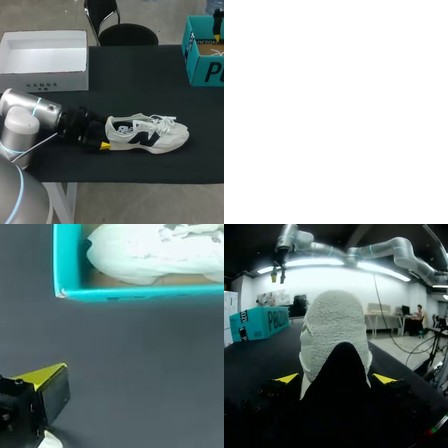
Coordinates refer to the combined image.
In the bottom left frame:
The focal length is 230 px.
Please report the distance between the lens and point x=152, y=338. 38.3 cm.
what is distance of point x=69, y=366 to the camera 39.3 cm.
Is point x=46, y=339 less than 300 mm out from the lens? No.
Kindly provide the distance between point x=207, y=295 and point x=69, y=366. 27.4 cm.
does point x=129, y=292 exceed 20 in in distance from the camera No.
